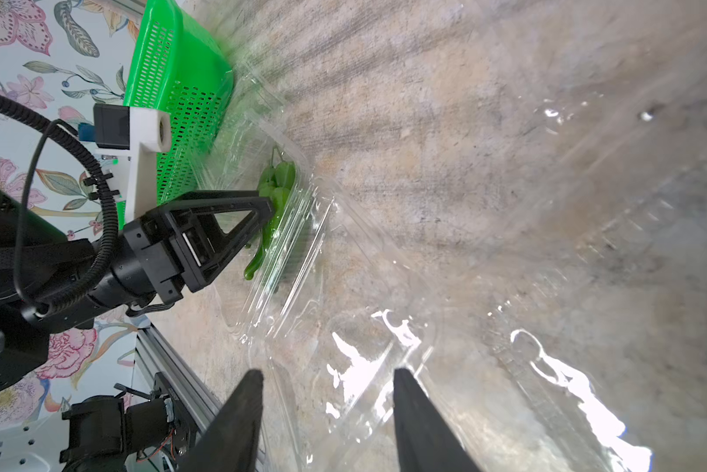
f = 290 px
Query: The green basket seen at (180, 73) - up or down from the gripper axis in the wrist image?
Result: up
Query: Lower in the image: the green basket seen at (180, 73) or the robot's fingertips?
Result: the robot's fingertips
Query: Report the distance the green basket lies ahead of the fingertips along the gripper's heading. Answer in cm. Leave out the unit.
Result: 35.7
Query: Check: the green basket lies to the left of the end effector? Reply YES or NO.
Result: YES
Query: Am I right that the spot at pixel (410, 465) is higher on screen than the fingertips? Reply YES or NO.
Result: NO
